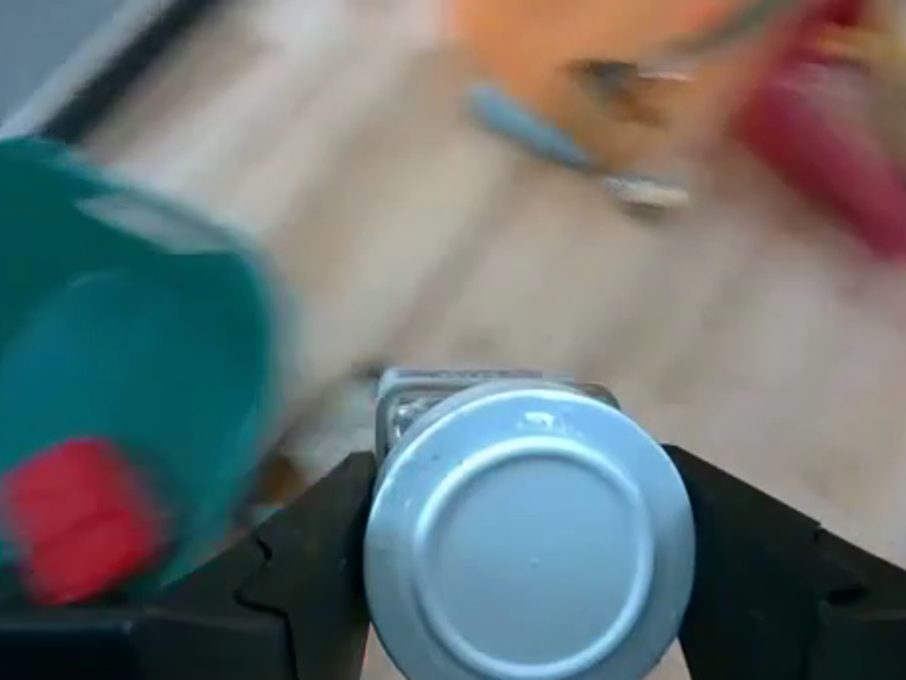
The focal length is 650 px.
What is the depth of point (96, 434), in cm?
37.2
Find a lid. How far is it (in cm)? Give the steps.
Location: (529, 549)
Edge pixels: (366, 547), (692, 547)
Apparent size = 692 − 366 = 326 px
Actual size ≈ 4.3 cm
Distance from the camera = focal length × actual size / apparent size = 650 × 4.3 / 326 = 8.6 cm
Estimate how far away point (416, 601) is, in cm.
7.9
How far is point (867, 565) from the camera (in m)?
0.066
